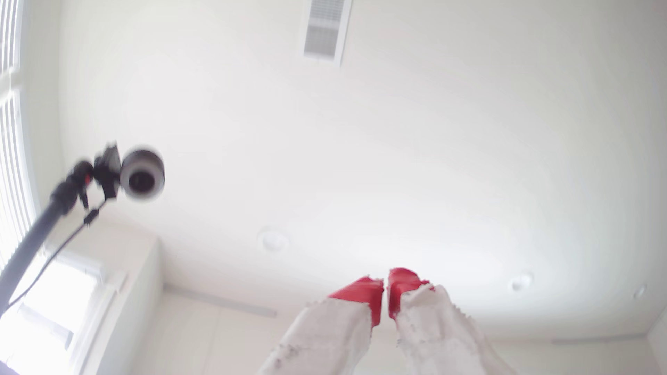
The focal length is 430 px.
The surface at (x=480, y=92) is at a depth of 3.6 feet.
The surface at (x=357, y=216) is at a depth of 4.4 feet.
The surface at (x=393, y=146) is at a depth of 4.0 feet.
